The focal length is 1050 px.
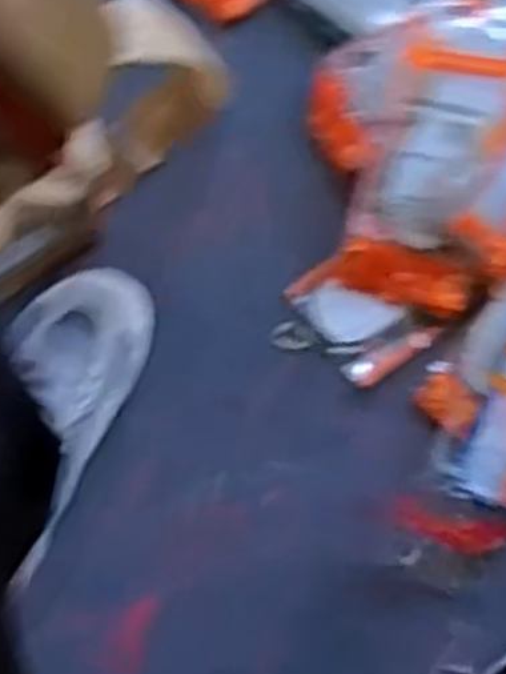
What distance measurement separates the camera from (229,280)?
78.3 centimetres

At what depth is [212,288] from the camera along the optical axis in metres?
0.780

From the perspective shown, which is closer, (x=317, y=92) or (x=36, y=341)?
(x=36, y=341)

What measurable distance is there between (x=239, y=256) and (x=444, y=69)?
0.208 m

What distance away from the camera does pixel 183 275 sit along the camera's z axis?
0.782 metres

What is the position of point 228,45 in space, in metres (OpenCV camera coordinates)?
(-0.020, -0.233, 0.817)

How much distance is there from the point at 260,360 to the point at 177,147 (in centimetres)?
17.7

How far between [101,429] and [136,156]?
212 mm

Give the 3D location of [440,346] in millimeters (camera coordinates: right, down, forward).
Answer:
(134, 6, 760)

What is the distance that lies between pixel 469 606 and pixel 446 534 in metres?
0.051

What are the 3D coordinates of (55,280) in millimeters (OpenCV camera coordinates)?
(-146, -42, 771)

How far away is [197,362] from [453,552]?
0.718ft

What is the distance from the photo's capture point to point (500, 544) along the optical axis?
2.454 feet

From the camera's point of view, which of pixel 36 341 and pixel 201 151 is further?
pixel 201 151

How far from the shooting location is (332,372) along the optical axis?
0.771 metres

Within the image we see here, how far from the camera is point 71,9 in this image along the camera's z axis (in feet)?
1.856

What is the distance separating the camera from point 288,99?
803 millimetres

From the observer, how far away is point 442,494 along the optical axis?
2.407 ft

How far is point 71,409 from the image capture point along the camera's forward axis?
70.0 centimetres

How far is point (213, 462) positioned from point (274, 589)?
0.311ft
